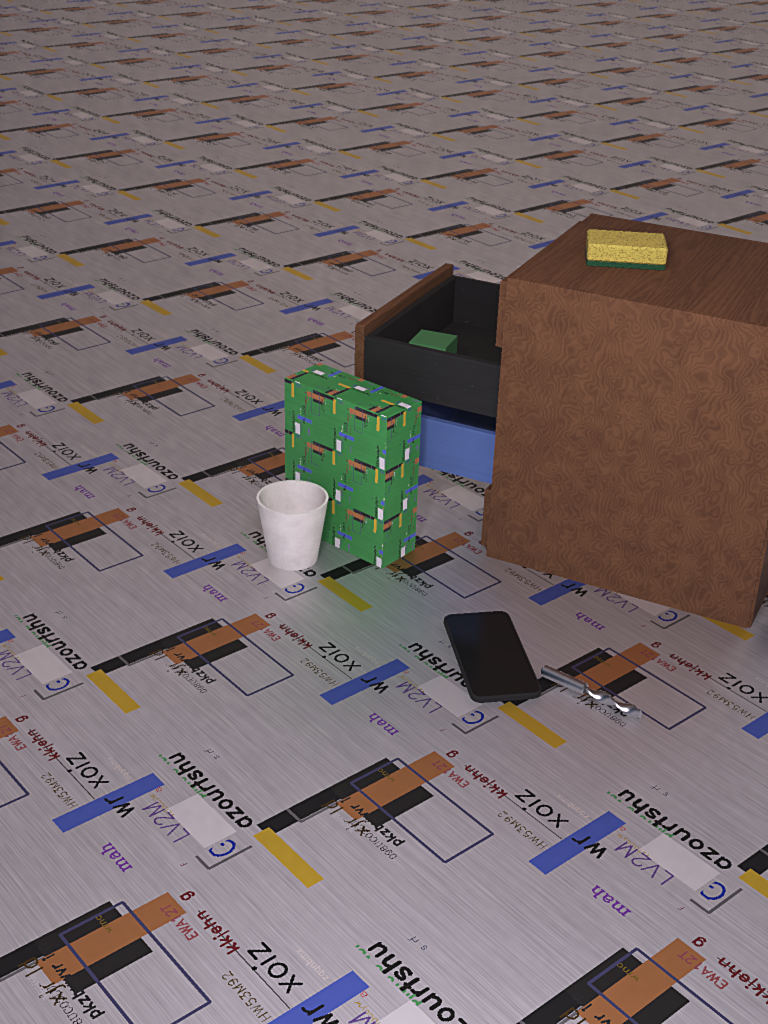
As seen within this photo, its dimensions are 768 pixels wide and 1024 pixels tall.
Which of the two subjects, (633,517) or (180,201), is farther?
(180,201)

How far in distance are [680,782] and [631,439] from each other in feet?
1.283

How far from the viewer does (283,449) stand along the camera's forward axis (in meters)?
1.881

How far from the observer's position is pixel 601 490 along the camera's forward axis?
5.031 ft

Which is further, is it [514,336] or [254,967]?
[514,336]

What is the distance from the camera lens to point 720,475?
4.785 ft

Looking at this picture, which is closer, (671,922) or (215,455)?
(671,922)

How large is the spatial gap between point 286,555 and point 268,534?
0.033 m

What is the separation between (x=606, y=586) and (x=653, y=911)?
0.507 m

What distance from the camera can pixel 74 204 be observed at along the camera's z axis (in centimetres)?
284.5

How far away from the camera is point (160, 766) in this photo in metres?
1.291

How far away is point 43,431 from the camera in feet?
6.260

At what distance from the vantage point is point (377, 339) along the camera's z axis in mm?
1596

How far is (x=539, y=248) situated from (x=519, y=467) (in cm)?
121.4

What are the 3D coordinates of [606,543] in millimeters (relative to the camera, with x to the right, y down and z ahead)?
(257, 36, 1561)

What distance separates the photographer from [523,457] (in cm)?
156.2

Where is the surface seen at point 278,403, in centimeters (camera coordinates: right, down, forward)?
(-15.7, -16.1, 201.2)
